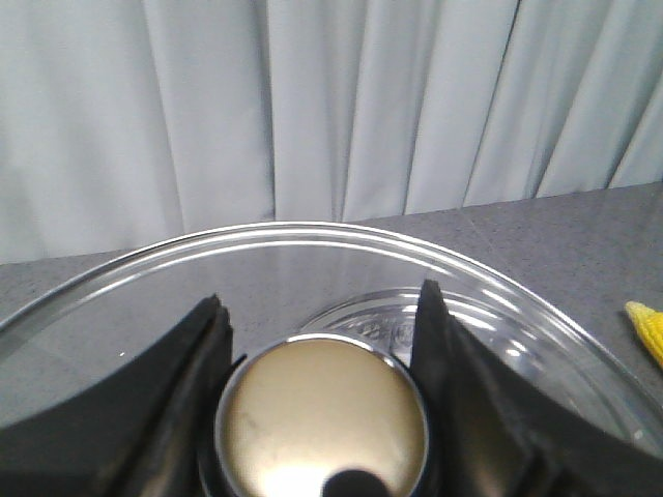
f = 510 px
More than 17 inches between the camera and the surface at (91, 294)?
1: No
2: Yes
Answer:
1
Which of these two is further from the camera: the surface at (477, 364), the surface at (125, 210)?
1: the surface at (125, 210)
2: the surface at (477, 364)
Answer:
1
Give me the depth of the surface at (200, 253).
1: 5.5 inches
2: 8.7 inches
3: 3.5 inches
Answer:
2
From where the camera is, is the surface at (493, 441) the more distant one compared to the surface at (319, 374)?
1: No
2: Yes
Answer:
1
Quick one: depth of the surface at (295, 125)?
1: 51.0 inches
2: 23.3 inches
Answer:
2
Q: distance between the surface at (477, 364) and the surface at (200, 253)?
1: 2.0 inches
2: 3.5 inches
3: 6.1 inches
Answer:
3
